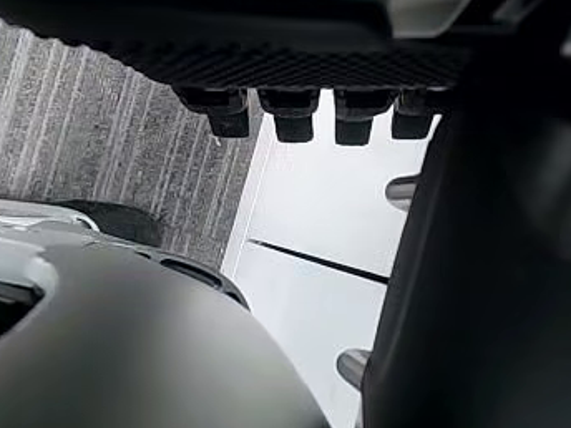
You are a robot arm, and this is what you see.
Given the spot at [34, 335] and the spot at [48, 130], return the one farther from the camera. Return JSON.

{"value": "spot at [48, 130]"}

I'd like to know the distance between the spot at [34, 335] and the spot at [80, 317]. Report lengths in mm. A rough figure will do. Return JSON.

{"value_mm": 7}

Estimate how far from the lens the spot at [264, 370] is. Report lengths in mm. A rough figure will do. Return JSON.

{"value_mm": 84}

